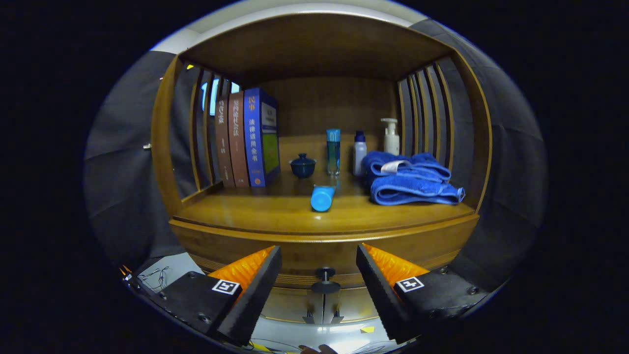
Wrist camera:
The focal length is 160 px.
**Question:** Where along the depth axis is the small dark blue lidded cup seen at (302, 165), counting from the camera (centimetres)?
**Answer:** 39.4 centimetres

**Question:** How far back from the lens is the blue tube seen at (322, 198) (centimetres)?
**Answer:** 22.6 centimetres

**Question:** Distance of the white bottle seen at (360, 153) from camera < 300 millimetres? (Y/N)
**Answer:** N

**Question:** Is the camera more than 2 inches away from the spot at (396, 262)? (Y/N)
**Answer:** Y

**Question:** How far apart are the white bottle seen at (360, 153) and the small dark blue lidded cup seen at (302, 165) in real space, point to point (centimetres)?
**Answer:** 15.0 centimetres

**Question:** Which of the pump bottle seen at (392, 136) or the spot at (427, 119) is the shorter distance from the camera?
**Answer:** The spot at (427, 119)

